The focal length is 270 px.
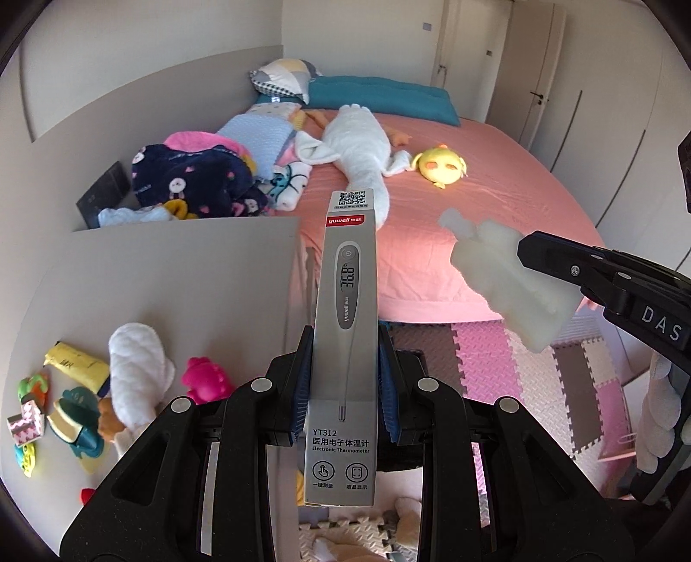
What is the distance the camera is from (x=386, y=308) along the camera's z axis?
96.8 cm

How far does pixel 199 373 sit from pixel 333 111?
170.9 cm

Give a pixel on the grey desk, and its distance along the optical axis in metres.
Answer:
(182, 277), 0.270 metres

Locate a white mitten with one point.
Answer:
[134,372]

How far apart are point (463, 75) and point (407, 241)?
3906 mm

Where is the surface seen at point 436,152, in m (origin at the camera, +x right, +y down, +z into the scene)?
(0.360, -0.491, 0.942)

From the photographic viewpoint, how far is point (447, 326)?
1102 millimetres

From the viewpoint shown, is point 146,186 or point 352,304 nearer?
point 352,304

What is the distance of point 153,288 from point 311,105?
1.637 metres

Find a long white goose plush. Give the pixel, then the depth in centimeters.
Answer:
(363, 147), 87.0 centimeters

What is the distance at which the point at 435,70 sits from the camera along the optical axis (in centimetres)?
211.2

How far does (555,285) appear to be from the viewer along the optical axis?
119 mm

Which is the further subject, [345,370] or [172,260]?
[172,260]

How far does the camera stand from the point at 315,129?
1.253m

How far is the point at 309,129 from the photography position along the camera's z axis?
1.252 m

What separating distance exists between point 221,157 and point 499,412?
23.77 inches

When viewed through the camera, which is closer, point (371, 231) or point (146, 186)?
point (371, 231)

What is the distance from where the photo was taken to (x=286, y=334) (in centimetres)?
24.2

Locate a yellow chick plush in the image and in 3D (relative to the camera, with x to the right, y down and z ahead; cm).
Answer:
(441, 164), at (36.7, -42.9, 92.9)

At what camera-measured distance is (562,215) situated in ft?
3.119

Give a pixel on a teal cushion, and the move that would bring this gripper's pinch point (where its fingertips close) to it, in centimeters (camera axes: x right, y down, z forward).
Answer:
(380, 95), offset (22.7, -123.1, 134.8)

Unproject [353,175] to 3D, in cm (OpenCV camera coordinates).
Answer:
(2.1, -32.4, 82.6)

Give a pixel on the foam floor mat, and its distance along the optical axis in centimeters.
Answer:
(540, 372), 94.8 centimeters
